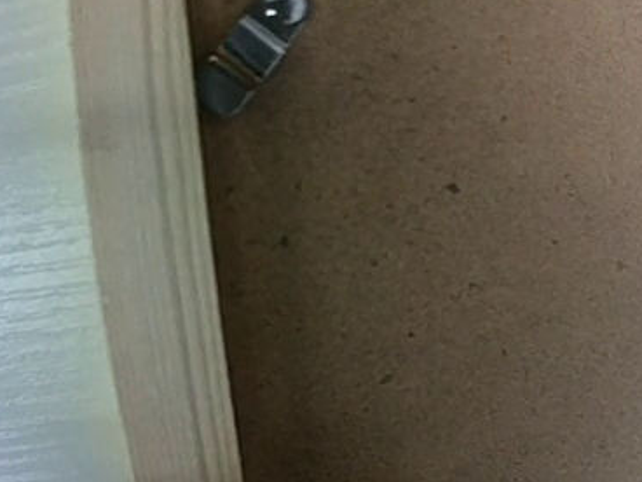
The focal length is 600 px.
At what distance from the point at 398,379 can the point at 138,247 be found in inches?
1.82

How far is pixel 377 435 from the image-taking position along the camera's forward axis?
95 mm

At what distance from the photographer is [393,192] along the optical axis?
9.3 cm

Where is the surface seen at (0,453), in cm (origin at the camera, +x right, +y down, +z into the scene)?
(-5.4, 3.7, 8.8)

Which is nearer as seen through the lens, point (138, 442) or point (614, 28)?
point (138, 442)

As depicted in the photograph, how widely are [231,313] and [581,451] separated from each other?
74mm

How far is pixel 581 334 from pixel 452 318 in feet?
0.092

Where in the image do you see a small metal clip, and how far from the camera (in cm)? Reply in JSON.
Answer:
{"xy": [253, 48], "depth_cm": 8.4}

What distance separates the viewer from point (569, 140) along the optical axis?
0.326 ft

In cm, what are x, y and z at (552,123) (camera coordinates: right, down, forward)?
(4.0, -2.0, 9.8)

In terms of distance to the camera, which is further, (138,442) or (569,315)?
(569,315)

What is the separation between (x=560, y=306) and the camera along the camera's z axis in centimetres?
10.1

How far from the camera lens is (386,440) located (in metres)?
0.095

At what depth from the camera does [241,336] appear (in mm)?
90

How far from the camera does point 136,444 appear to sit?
7.8 centimetres

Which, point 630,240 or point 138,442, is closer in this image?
point 138,442

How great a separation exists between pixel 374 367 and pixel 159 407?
34 mm

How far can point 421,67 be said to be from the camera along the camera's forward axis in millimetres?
92
